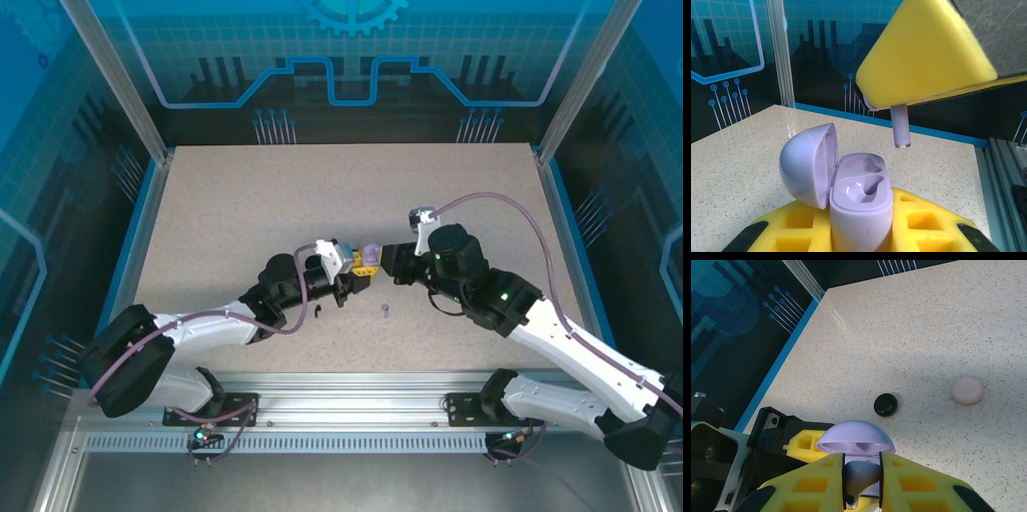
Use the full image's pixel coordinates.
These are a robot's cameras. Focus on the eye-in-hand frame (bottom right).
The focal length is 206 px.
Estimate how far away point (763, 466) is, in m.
0.15
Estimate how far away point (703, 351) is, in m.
0.60
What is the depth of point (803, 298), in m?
0.83
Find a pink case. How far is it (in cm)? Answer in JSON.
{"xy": [967, 390], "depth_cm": 34.1}
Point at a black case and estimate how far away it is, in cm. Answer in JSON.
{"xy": [885, 404], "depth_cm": 40.6}
